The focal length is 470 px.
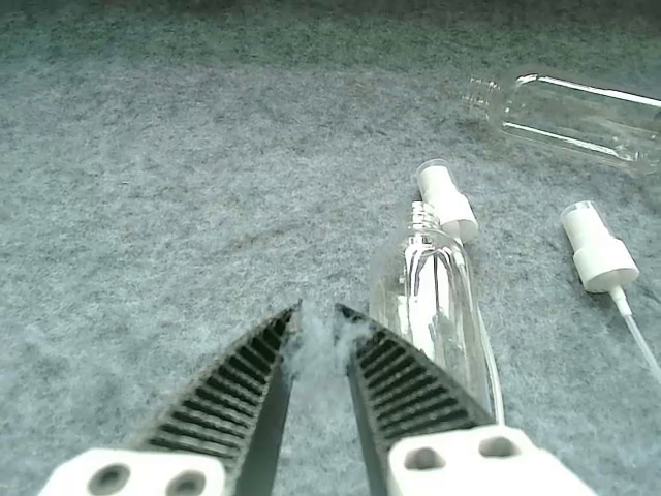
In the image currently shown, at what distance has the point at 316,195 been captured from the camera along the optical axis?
0.26 metres

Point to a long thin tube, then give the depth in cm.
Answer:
(596, 248), 23.3 cm

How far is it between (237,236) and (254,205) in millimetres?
22

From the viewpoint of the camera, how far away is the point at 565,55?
37.7 centimetres

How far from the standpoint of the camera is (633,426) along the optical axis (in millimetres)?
197

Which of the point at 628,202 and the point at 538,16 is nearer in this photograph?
the point at 628,202

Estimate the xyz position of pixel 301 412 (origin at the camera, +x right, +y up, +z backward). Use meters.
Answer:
(-0.012, -0.066, -0.185)

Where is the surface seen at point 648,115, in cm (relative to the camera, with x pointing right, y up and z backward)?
(23.2, 9.5, -34.0)

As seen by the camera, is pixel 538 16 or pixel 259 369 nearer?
pixel 259 369

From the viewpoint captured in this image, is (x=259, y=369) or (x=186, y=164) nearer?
(x=259, y=369)

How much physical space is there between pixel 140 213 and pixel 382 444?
191 mm

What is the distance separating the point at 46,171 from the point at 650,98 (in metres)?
0.41

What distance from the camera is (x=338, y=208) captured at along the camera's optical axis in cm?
25.2

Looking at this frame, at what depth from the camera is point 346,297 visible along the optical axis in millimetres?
219

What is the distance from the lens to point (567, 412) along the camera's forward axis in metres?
0.20

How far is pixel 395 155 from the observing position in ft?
0.93

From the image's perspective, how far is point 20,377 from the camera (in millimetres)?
182

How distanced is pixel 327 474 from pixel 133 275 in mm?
121

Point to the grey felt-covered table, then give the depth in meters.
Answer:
[155,186], 0.247 meters

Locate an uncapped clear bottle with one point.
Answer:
[430, 301]
